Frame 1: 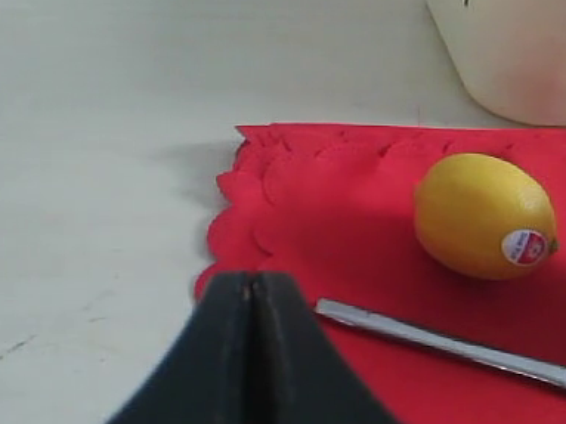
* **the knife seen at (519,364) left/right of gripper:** right
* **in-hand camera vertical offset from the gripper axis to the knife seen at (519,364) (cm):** down by 13
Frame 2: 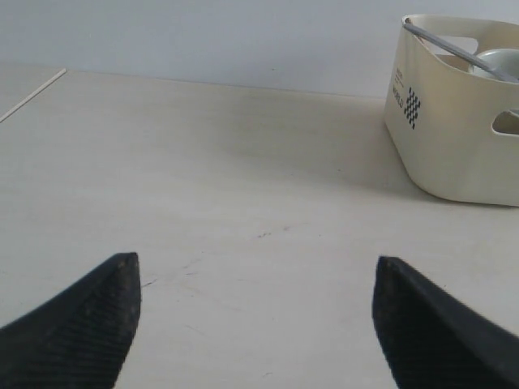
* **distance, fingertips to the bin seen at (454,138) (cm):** 34
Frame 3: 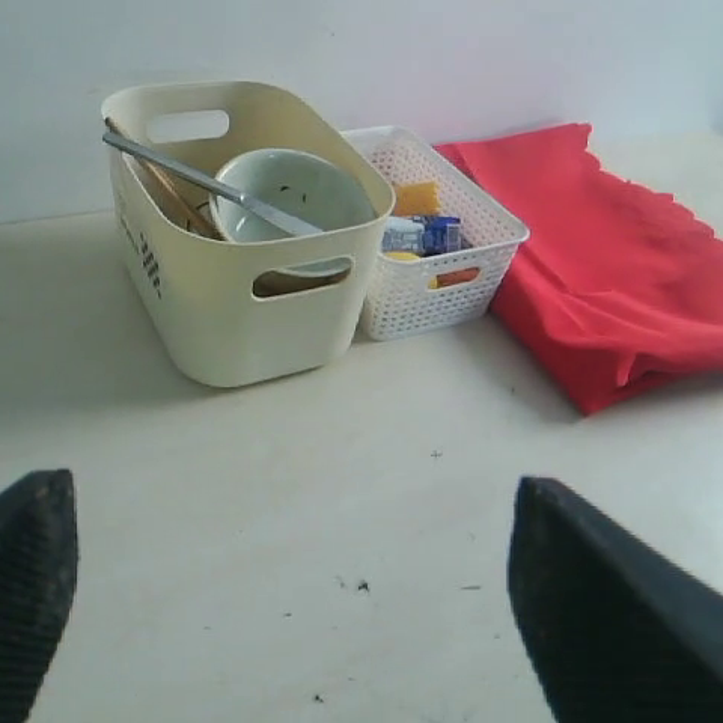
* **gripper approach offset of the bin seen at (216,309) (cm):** 37
